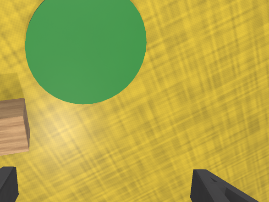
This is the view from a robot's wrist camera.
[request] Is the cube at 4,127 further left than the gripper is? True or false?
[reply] true
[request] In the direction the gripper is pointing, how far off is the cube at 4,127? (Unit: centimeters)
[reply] 6.5 cm
